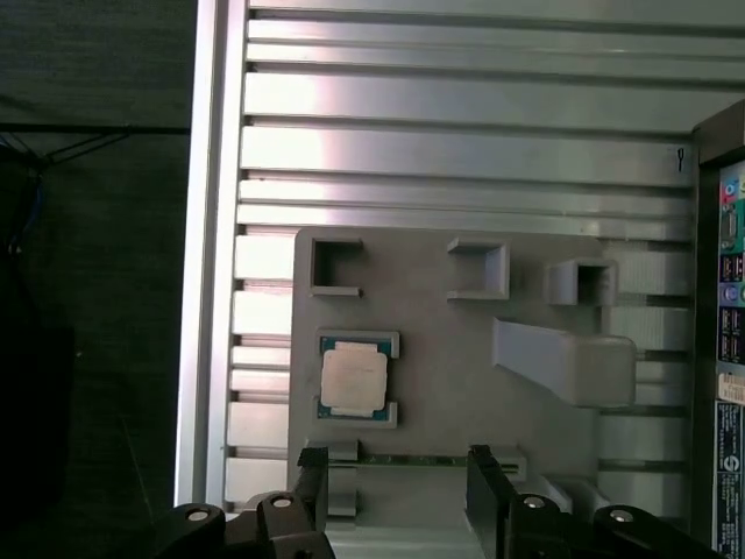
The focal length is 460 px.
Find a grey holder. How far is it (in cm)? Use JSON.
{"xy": [588, 372], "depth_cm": 18.4}
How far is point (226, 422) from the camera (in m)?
0.330
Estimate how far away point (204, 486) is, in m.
0.330
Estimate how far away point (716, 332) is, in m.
0.313
